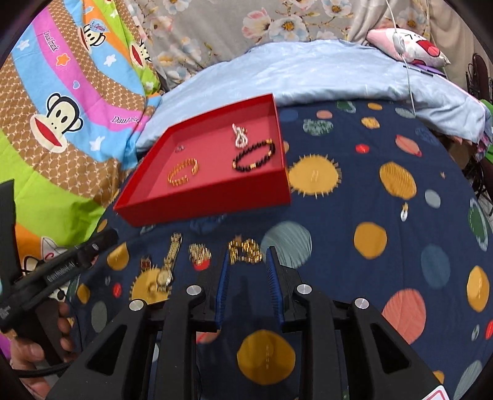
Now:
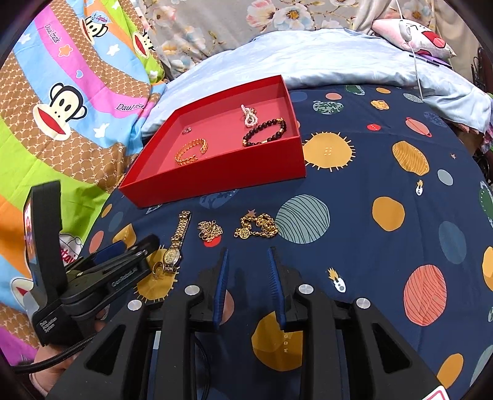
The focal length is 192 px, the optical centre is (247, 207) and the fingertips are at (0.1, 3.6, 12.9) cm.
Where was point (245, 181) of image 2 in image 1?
[233, 206]
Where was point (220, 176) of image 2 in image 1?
[208, 202]
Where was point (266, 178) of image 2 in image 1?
[253, 204]
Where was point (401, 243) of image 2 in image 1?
[381, 269]
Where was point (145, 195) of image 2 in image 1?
[139, 215]
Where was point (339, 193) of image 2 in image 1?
[323, 220]
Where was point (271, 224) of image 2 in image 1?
[256, 249]
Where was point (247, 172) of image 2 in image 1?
[234, 199]
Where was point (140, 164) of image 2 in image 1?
[134, 183]
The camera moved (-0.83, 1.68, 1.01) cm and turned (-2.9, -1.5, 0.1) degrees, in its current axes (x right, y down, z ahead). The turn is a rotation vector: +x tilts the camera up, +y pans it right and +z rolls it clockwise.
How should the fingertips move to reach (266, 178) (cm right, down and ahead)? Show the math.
In image 1: (253, 204)
Lens distortion: too large to triangulate
Depth by eye ~ 19.4 cm
Right of the camera = (x - centre x) * depth / focal length = (266 - 247) * 19.4 / 192 = 1.9 cm
Down from the camera = (y - centre y) * depth / focal length = (178 - 207) * 19.4 / 192 = -2.9 cm
From the fingertips = (right, down, depth) - fingertips = (1.9, -2.9, 19.4) - (0.1, 3.6, 12.9) = (1.8, -6.5, 6.5) cm
If I closed now, would that point be between the fingertips? no
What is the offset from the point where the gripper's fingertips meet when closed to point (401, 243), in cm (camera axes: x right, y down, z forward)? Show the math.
In image 1: (381, 269)
Lens distortion: too large to triangulate
Depth by eye ~ 11.7 cm
Right of the camera ~ 12.6 cm
Down from the camera ~ 3.0 cm
From the fingertips = (right, down, depth) - fingertips = (12.6, 3.0, 11.7) - (0.1, 3.6, 12.9) = (12.5, -0.6, -1.2) cm
If I closed now, would that point be between the fingertips? no
